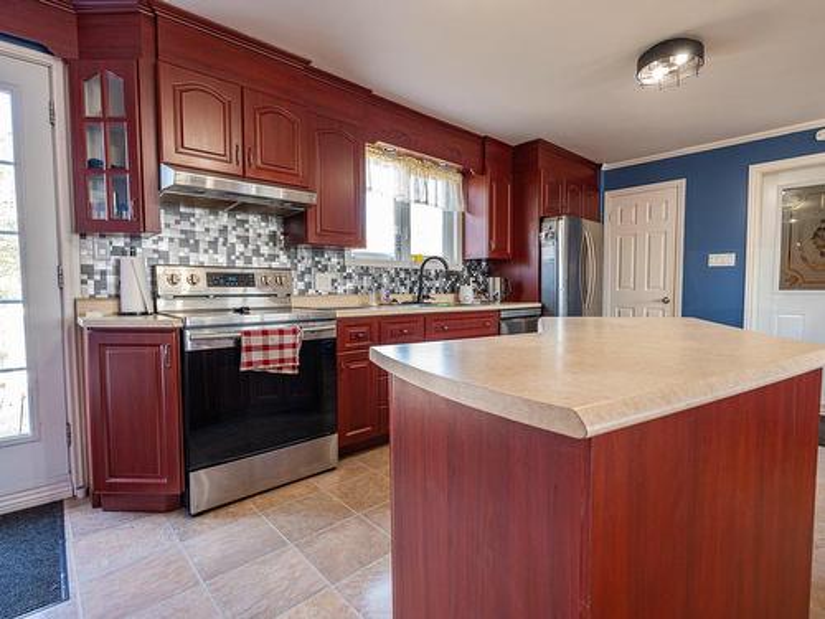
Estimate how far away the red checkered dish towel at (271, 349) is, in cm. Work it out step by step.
Edges: (240, 349), (300, 349)
Real size ≈ 29.3 cm
Apparent size = 300 - 240 = 60 px
Focal length ≈ 430 px
Distance from the camera = focal length * real size / apparent size = 430 * 29.3 / 60 = 210.0 cm
